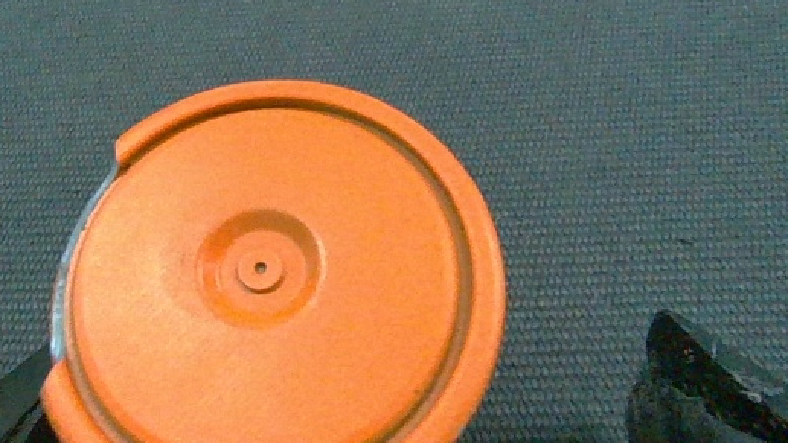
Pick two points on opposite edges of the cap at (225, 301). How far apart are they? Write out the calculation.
True span ~ 5.3 cm
Edge pixels: (55, 297), (503, 310)
Apparent span = sqrt((503 - 55)**2 + (310 - 297)**2) = 448 px
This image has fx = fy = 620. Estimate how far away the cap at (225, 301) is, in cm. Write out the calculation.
Depth = focal length * true span / apparent span = 620 * 5.3 / 448 = 7.3 cm
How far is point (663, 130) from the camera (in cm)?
16.0
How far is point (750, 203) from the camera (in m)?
0.147
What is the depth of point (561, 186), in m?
0.152
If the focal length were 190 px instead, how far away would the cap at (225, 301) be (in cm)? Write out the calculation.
Depth = focal length * true span / apparent span = 190 * 5.3 / 448 = 2.2 cm
